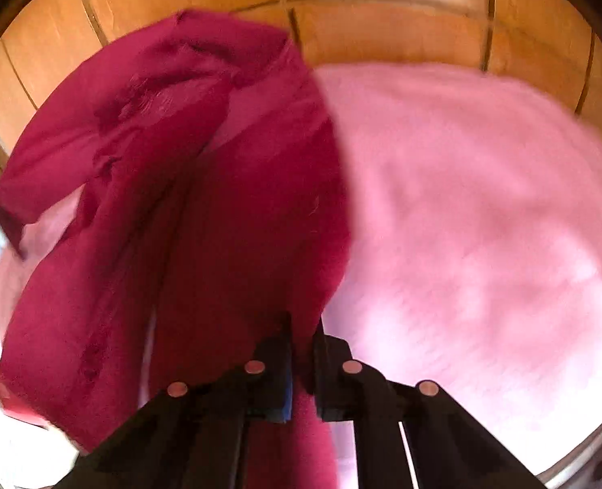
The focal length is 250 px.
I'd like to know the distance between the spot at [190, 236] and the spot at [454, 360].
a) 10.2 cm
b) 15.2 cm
b)
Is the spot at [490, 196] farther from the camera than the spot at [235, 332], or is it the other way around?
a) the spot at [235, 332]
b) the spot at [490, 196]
b)
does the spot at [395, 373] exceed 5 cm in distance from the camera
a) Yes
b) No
a)
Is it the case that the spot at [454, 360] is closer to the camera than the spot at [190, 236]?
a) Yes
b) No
a)
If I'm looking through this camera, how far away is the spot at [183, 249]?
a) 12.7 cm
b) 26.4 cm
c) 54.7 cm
a)
